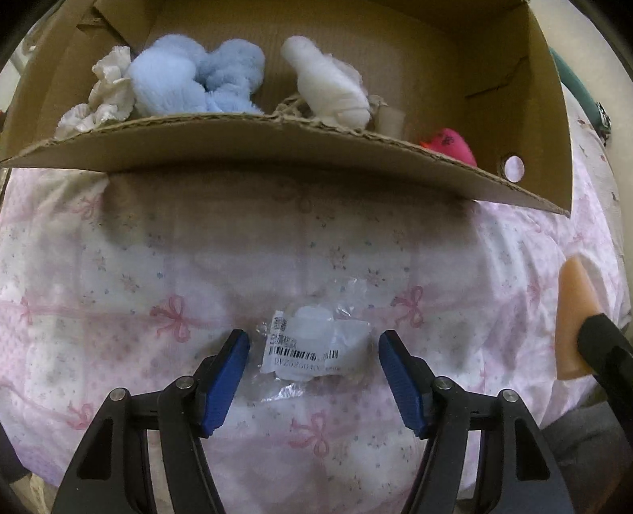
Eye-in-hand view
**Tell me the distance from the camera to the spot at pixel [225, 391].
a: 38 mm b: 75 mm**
b

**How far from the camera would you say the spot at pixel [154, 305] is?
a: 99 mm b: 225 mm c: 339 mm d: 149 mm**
a

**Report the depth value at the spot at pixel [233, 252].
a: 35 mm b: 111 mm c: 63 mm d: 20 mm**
b

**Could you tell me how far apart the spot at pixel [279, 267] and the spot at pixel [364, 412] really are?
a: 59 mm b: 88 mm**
b

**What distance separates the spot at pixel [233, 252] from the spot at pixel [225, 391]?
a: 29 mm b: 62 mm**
b

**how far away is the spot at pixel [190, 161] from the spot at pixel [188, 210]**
25 mm

